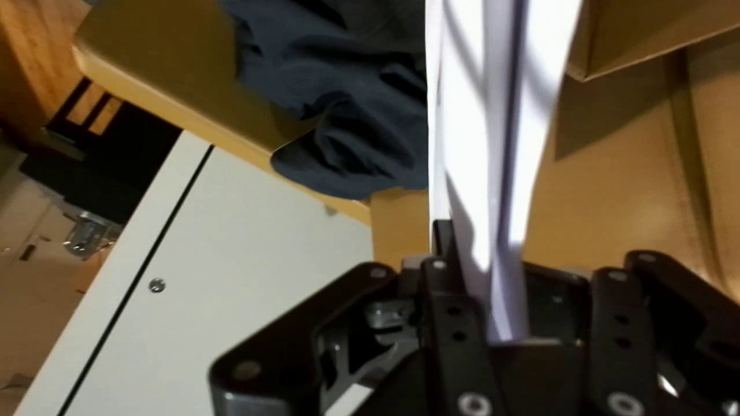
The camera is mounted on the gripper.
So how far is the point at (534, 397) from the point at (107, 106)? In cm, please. 369.0 centimetres
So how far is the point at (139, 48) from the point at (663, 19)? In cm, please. 74.2 centimetres
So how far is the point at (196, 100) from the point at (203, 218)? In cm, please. 144.0 centimetres
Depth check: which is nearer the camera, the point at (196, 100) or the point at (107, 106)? The point at (196, 100)
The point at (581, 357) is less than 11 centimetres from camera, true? Yep
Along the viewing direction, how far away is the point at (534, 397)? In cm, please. 8.1 centimetres
